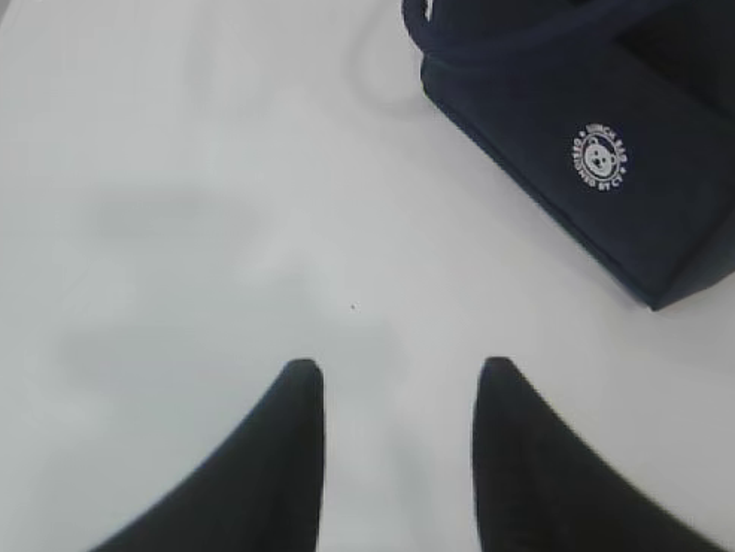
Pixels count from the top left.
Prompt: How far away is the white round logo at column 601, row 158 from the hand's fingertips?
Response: 10.9in

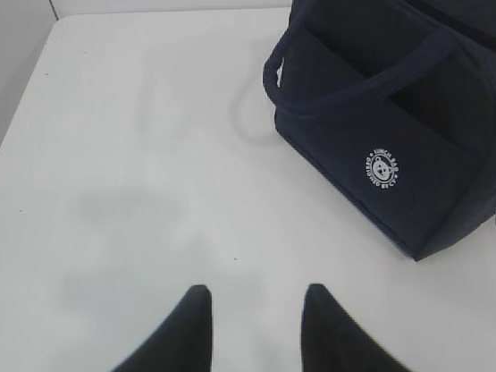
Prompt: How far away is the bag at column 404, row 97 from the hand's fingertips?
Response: 9.9in

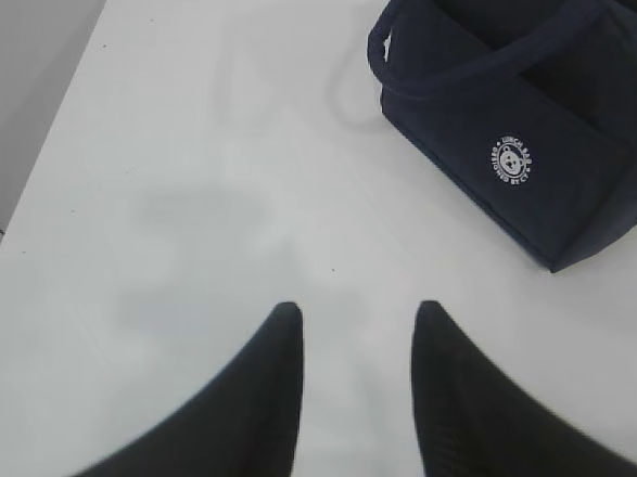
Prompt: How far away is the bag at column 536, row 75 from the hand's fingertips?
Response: 10.0in

